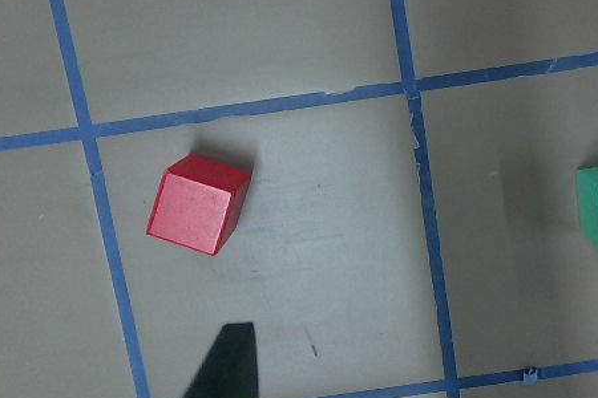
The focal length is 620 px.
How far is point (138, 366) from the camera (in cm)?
48.2
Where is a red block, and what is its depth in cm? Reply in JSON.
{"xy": [197, 208], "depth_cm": 41.1}
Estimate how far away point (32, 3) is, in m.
0.438
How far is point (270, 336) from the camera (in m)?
0.479
